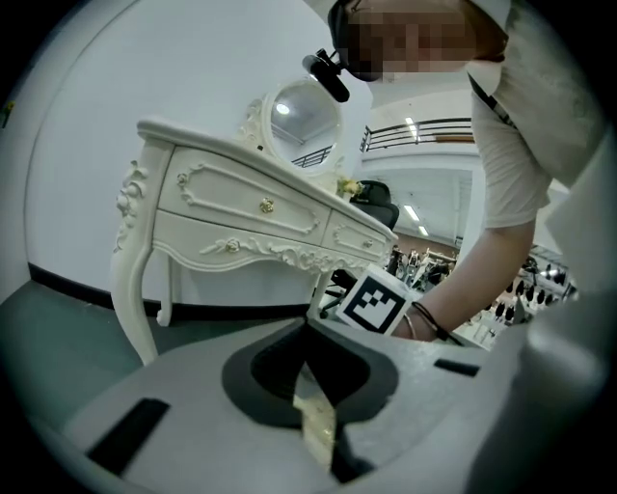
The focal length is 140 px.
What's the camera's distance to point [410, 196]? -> 3644 mm
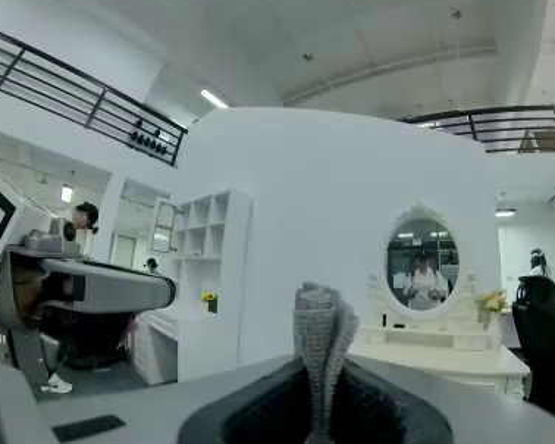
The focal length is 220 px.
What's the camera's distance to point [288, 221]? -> 1847 mm
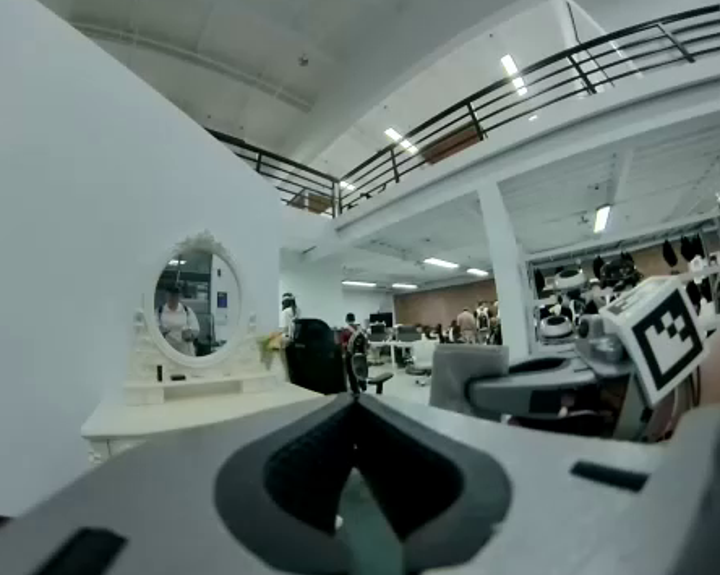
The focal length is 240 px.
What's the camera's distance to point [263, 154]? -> 3385 mm
